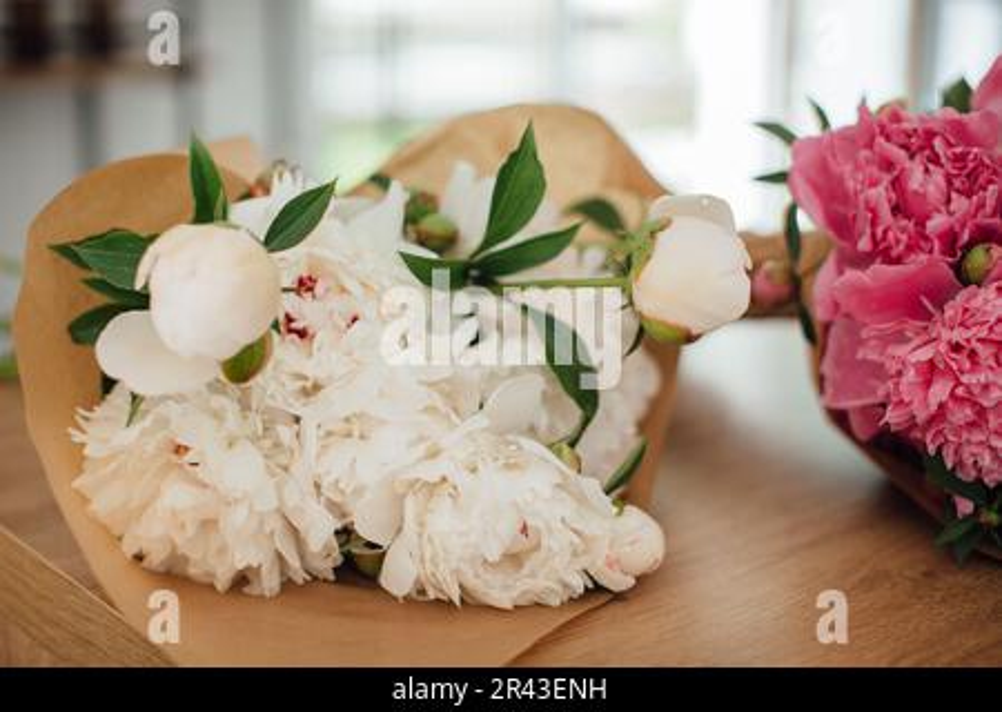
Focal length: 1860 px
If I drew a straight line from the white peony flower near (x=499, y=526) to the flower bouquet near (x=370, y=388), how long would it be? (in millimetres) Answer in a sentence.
Measured point to point, the white peony flower near (x=499, y=526) and the flower bouquet near (x=370, y=388) are 97 mm apart.

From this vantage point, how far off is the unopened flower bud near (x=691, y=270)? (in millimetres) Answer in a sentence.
The estimated depth of the unopened flower bud near (x=691, y=270) from the camera is 906 mm.

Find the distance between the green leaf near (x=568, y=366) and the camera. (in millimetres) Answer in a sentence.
The green leaf near (x=568, y=366) lies at roughly 990 mm from the camera.

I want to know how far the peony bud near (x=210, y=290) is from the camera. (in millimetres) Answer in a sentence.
The peony bud near (x=210, y=290) is at a depth of 829 mm.

